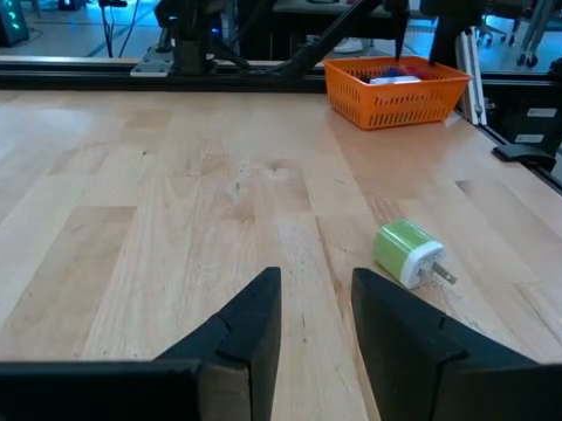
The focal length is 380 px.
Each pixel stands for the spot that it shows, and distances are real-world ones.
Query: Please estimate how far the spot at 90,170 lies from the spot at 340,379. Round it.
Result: ~28 cm.
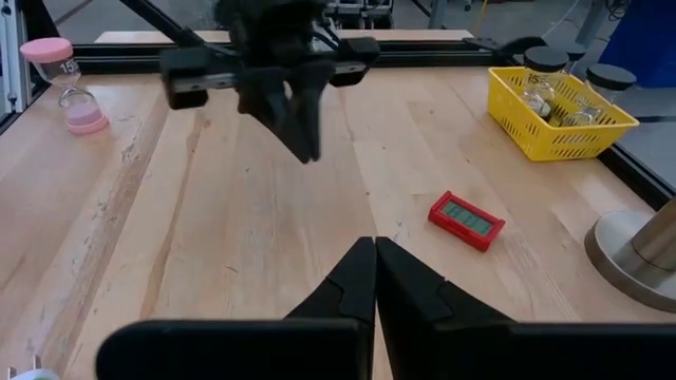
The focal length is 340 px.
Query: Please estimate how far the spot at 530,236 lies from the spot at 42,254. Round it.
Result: ~44 cm.
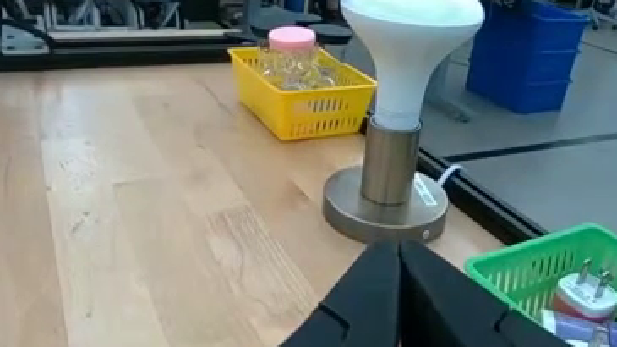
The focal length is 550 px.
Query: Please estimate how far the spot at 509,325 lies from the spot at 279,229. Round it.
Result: ~31 cm.
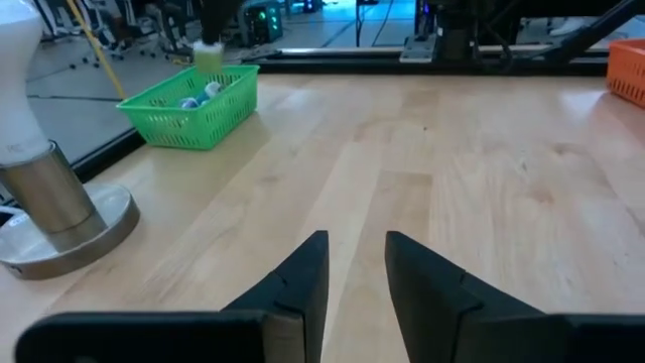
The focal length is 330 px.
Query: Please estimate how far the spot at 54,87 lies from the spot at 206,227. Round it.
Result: ~442 cm.
